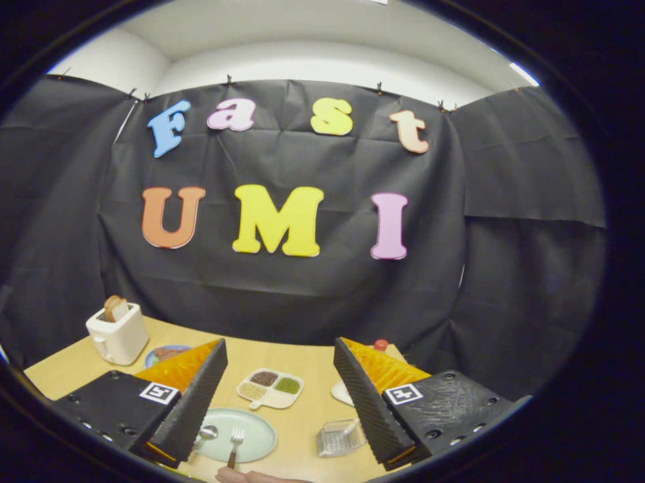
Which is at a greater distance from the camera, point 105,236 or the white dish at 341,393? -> point 105,236
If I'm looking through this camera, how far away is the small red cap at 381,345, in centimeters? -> 41.8 centimeters
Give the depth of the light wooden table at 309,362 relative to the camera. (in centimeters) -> 59.9 centimeters
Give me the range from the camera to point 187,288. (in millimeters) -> 755 millimeters
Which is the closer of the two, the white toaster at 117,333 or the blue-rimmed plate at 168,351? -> the white toaster
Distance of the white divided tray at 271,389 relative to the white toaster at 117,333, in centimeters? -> 44.5 centimeters
